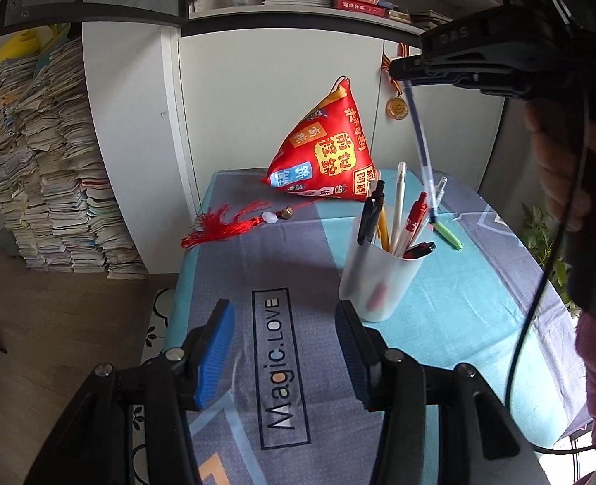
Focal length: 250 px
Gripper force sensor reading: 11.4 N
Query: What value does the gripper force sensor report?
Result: 11.4 N
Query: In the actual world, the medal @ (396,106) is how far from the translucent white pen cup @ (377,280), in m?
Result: approx. 0.603 meters
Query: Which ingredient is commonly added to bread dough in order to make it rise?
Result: Yeast
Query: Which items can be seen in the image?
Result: Pens, a cup, a red packet, a tassel, a medal, stacked papers and grippers
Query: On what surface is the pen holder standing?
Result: A table covered with a blue and grey cloth
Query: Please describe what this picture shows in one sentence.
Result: Black robotic grippers are positioned around a cloth-covered table that holds a cup of pens, a red tasselled ornament and a shiny red packet with yellow lettering.
